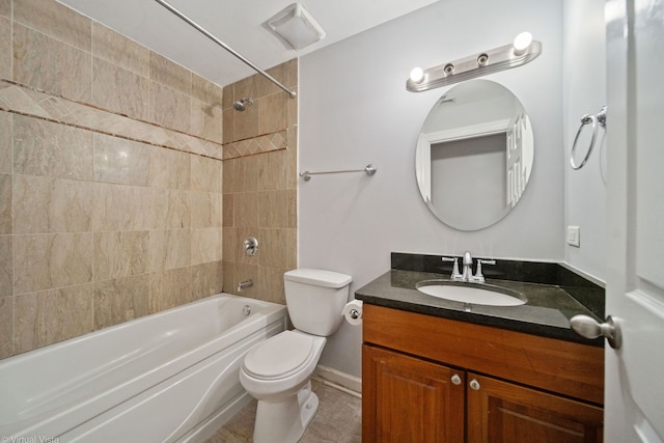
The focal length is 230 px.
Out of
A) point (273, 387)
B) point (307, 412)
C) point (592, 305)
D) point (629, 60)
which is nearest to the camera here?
point (629, 60)

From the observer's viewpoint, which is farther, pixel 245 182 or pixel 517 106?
pixel 245 182

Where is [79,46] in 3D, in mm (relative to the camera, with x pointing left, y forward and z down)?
(1555, 1439, -1080)

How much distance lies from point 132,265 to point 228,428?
4.17ft

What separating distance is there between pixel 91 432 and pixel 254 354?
2.11 ft

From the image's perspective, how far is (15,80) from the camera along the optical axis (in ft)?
4.08

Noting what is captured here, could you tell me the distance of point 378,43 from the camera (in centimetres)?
153

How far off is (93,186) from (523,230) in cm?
254

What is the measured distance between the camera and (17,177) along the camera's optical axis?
1.25 metres

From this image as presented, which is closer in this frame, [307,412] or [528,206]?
[528,206]

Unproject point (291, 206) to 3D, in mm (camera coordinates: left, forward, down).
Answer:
(326, 1861, -116)

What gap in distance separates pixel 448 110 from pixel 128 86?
215 cm

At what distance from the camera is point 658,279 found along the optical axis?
0.35 m

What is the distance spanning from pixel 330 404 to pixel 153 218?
72.7 inches

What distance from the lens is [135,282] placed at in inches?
67.0

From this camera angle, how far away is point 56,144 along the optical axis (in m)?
1.37

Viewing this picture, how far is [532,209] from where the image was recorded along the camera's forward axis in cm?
116

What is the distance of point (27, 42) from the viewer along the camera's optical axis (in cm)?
127

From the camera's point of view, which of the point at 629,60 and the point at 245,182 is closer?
the point at 629,60

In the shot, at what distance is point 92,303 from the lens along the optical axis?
1.51m

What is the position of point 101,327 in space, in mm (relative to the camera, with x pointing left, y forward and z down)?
(1533, 1553, 703)

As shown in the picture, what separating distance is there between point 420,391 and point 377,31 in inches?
78.2

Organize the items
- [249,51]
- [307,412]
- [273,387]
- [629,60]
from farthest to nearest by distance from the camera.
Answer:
1. [249,51]
2. [307,412]
3. [273,387]
4. [629,60]
